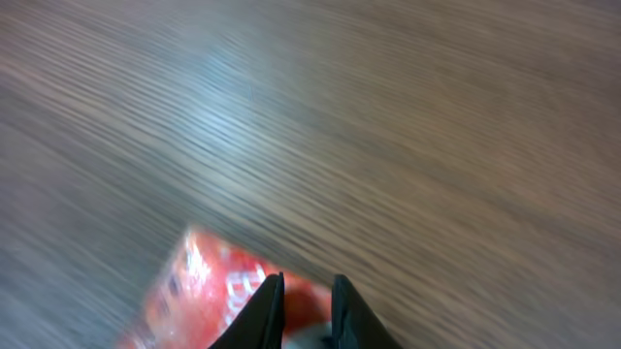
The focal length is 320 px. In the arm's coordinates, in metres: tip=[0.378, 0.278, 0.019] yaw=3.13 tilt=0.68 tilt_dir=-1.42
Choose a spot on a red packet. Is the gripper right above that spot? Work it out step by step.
Red packet: pixel (210, 280)
Going straight down, the gripper lands at: (316, 280)
Error right in the image: about -0.042 m
Error up in the image: about 0.000 m
Image right, in the arm's axes = (cos(yaw), sin(yaw)) = (cos(3.13), sin(3.13)) = (-1.000, 0.012)
Image up, in the arm's axes = (-sin(yaw), cos(yaw)) = (-0.012, -1.000)
Move = error right * image right + error up * image up = -0.042 * (-1.000, 0.012) + 0.000 * (-0.012, -1.000) = (0.042, -0.001) m
New position = tip + move = (0.378, 0.278) + (0.042, -0.001) = (0.420, 0.277) m
Length of the move = sqrt(0.042^2 + (-0.001)^2) = 0.042 m
Lined up (within 0.02 m)? 0.042 >= 0.02, so no
